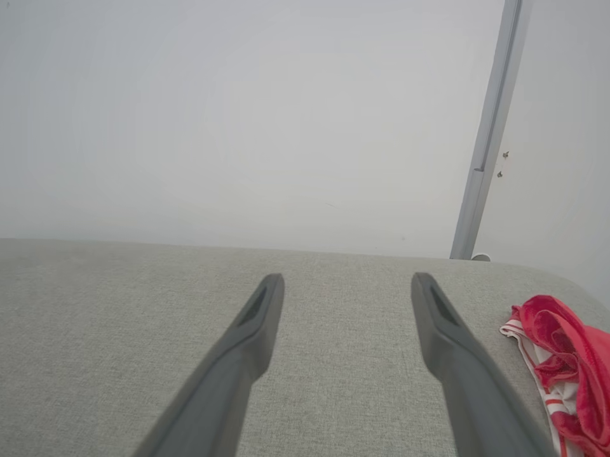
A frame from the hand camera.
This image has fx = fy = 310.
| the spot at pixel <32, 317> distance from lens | 34 cm |
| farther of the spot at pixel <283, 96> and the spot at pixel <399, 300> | The spot at pixel <283, 96> |
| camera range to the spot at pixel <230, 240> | 66 cm |
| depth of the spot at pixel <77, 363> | 28 cm |
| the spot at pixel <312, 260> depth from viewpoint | 44 cm |
